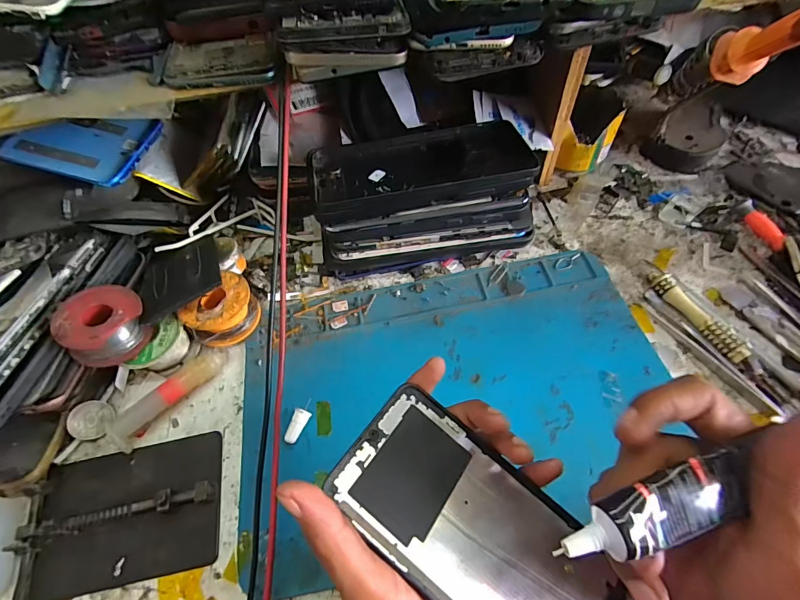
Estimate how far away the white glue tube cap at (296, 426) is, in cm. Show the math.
Opposite edges: (305, 409), (285, 442)
True size across the line of sight: about 2.6 cm
Size in pixels = sqrt((305 - 285)^2 + (442 - 409)^2) = 39 px
Focal length: about 410 px
Depth = focal length * true size / size in pixels = 410 * 2.6 / 39 = 27.3 cm
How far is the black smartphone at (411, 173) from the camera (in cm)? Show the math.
Opposite edges: (312, 191), (535, 153)
True size across the line of sight: about 17.5 cm
Size in pixels = sqrt((535 - 312)^2 + (191 - 153)^2) = 226 px
Depth = focal length * true size / size in pixels = 410 * 17.5 / 226 = 31.7 cm
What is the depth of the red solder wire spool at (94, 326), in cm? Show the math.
Opposite edges: (49, 328), (152, 328)
True size across the line of sight: about 7.3 cm
Size in pixels = 152 - 49 = 103 px
Depth = focal length * true size / size in pixels = 410 * 7.3 / 103 = 29.1 cm
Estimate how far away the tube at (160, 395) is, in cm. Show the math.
Opposite edges: (110, 445), (220, 349)
True size across the line of sight: about 10.5 cm
Size in pixels = sqrt((220 - 110)^2 + (445 - 349)^2) = 146 px
Depth = focal length * true size / size in pixels = 410 * 10.5 / 146 = 29.5 cm
